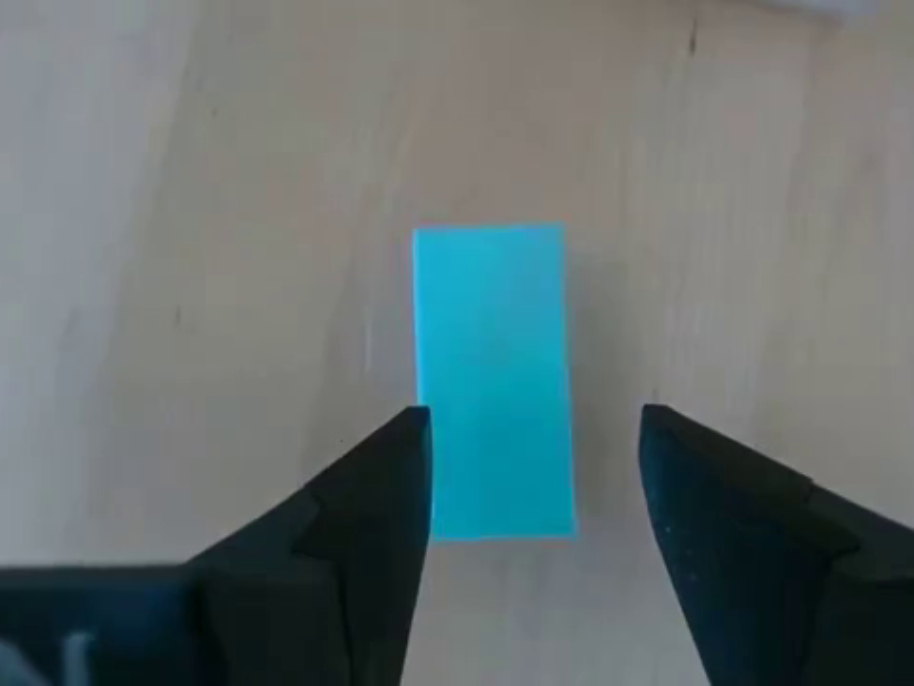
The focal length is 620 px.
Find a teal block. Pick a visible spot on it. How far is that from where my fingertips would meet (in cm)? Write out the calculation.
Where the fingertips would meet: at (533, 449), depth ≈ 10.9 cm
Teal block: at (486, 267), depth ≈ 11.7 cm
Forward = object depth − fingertip depth = 11.7 − 10.9 = 0.8 cm
Right of the fingertips ≈ -0.8 cm
Down from the fingertips ≈ -3.3 cm
Straight-line distance = √(forward² + right² + down²) = √(0.8² + (-0.8)² + (-3.3)²) = 3.5 cm
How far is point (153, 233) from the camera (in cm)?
13.7
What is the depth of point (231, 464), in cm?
13.1
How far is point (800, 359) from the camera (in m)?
0.130
